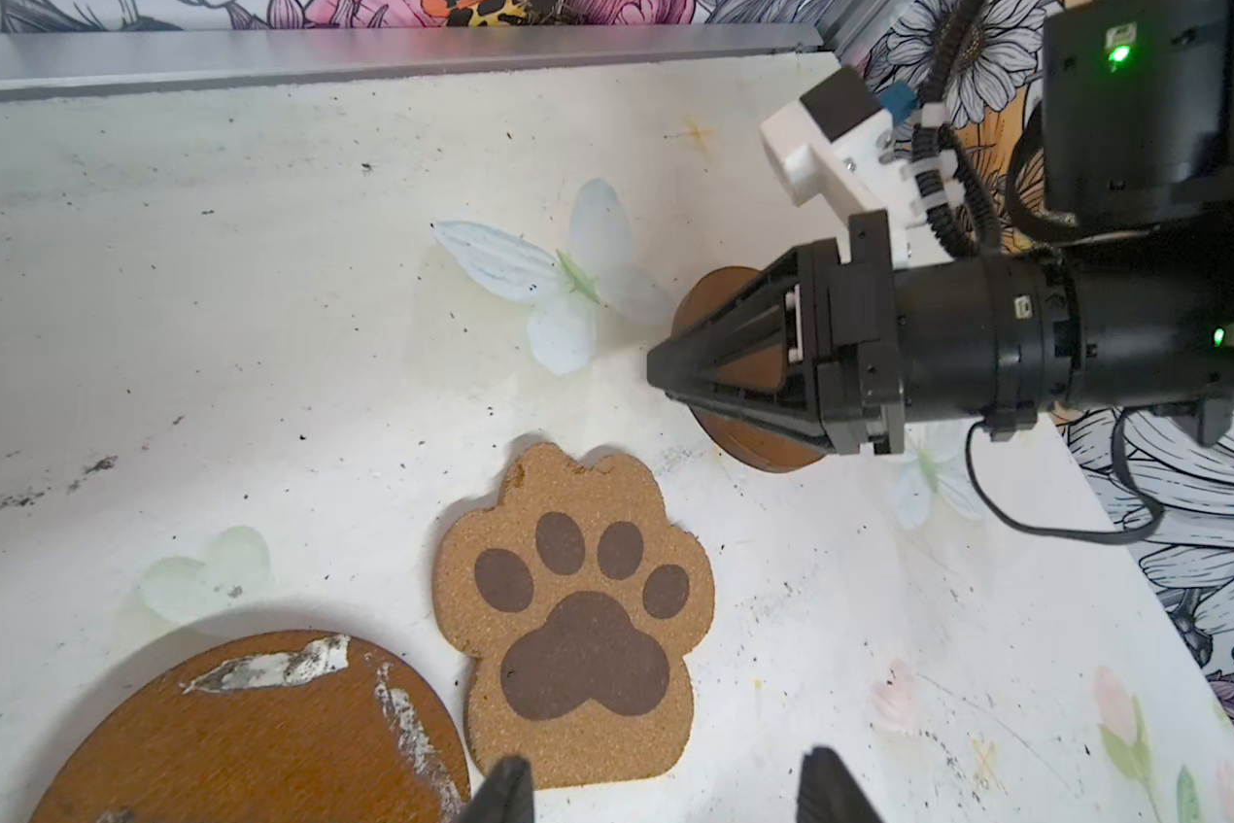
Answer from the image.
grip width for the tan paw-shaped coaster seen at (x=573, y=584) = 4.5 inches.
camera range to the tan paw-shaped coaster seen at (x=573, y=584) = 10.2 inches.
